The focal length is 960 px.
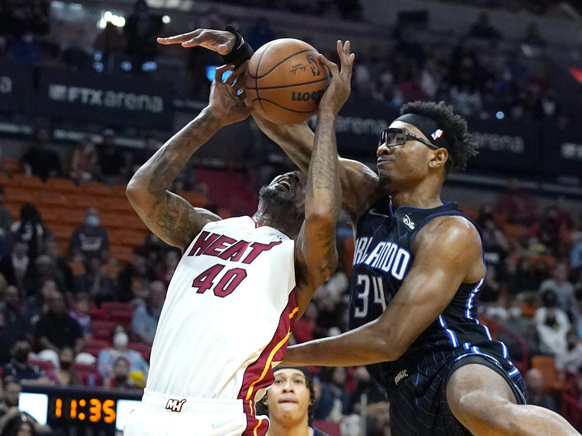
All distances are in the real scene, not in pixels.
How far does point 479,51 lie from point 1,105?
10.2 m

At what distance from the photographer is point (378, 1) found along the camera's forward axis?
837 inches

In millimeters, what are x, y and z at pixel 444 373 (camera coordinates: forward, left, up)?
(4504, -718, -729)

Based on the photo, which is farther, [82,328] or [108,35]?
[108,35]

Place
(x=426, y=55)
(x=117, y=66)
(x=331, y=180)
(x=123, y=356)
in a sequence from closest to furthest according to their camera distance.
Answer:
(x=331, y=180)
(x=123, y=356)
(x=117, y=66)
(x=426, y=55)

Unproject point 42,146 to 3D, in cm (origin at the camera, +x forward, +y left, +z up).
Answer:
(1499, 387, 111)

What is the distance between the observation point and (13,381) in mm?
8929

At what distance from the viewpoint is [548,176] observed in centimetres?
1961

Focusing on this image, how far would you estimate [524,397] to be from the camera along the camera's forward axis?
4500mm

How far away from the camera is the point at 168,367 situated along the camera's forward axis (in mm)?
4183

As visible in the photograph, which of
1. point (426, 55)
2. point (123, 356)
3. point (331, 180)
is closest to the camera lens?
point (331, 180)

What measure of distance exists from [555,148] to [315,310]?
8204mm

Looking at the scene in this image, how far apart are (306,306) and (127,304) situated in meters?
7.92

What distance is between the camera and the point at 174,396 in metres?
4.13

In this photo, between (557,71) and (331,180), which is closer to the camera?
(331,180)

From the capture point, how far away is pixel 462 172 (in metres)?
18.9

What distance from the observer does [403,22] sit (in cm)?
2089

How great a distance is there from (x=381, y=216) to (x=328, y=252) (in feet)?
2.31

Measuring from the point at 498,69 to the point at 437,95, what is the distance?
2.46 m

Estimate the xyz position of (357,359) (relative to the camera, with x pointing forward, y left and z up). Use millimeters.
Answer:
(4477, -308, -658)

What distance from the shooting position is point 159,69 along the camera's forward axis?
656 inches

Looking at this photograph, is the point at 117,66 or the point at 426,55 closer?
the point at 117,66

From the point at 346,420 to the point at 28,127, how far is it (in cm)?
866
